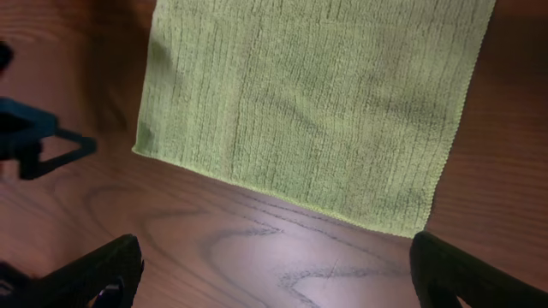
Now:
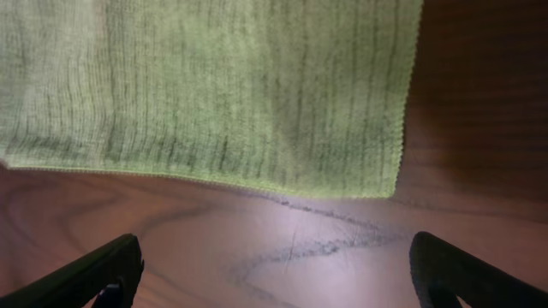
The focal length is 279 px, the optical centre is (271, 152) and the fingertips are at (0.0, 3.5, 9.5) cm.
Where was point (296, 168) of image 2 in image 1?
[360, 209]
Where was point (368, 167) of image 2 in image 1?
[408, 218]
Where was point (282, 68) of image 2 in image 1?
[362, 144]
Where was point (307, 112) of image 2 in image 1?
[375, 177]
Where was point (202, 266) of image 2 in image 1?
[260, 272]
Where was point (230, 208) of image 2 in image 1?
[293, 234]
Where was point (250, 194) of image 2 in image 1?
[311, 227]
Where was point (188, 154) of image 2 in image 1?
[284, 184]
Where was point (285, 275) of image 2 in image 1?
[324, 287]
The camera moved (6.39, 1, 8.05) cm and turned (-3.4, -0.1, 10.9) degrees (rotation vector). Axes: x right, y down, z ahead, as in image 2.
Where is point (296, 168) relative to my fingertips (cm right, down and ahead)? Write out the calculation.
In image 1: (360, 209)
Lens distortion: small
Corrected for the turn = (360, 209) rotated by (3.4, 0.1, -10.9) degrees = (367, 174)
Disparity in x = 367 − 296 = 71 px
Pixels from centre = 367 − 271 = 96 px
Depth = (focal length × move right − pixels from centre × move ahead) ÷ disparity = (279 × 6.39 − 96 × 8.05) ÷ 71 = (1782.81 − 772.8) ÷ 71 = 1010.01 ÷ 71 = 14.2 cm
Right of the camera = (x − centre x) × depth ÷ focal length = (296 − 271) × 14.2 ÷ 279 = 1.3 cm
Down from the camera = (y − centre y) × depth ÷ focal length = (168 − 152) × 14.2 ÷ 279 = 0.8 cm
From the fingertips = (right, down, depth) − fingertips = (1.3, 0.8, 14.2) − (0.0, 3.5, 9.5) = (1.3, -2.7, 4.7) cm
Is that point where the fingertips would close? no
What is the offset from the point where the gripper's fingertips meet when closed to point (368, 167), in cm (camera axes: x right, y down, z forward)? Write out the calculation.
In image 1: (408, 218)
Lens distortion: small
Corrected for the turn = (408, 218) rotated by (3.4, 0.1, -10.9) degrees = (416, 174)
Disparity in x = 416 − 368 = 48 px
Pixels from centre = 416 − 271 = 145 px
Depth = (focal length × move right − pixels from centre × move ahead) ÷ disparity = (279 × 6.39 − 145 × 8.05) ÷ 48 = (1782.81 − 1167.25) ÷ 48 = 615.56 ÷ 48 = 12.8 cm
Right of the camera = (x − centre x) × depth ÷ focal length = (368 − 271) × 12.8 ÷ 279 = 4.5 cm
Down from the camera = (y − centre y) × depth ÷ focal length = (167 − 152) × 12.8 ÷ 279 = 0.7 cm
From the fingertips = (right, down, depth) − fingertips = (4.5, 0.7, 12.8) − (0.0, 3.5, 9.5) = (4.5, -2.8, 3.3) cm
Is that point where the fingertips would close? no
